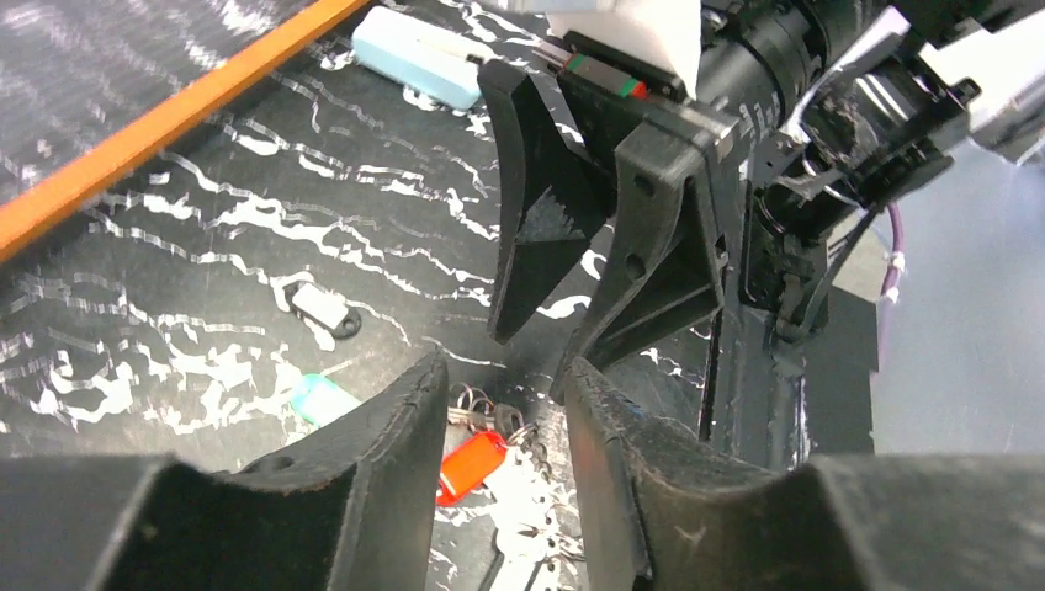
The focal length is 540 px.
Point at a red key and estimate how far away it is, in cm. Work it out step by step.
Position in the image: (473, 461)
Edges: (455, 451), (480, 483)
Size in pixels = √((480 − 455)² + (483 − 451)²) = 41 px
True size ≈ 2.1 cm
Depth = focal length × true size ÷ size in pixels = 540 × 2.1 ÷ 41 = 27.7 cm
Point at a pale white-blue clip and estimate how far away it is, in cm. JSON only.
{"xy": [419, 54], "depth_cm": 40.2}
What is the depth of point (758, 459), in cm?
33.9
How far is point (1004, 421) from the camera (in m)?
0.400
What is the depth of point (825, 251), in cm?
43.0
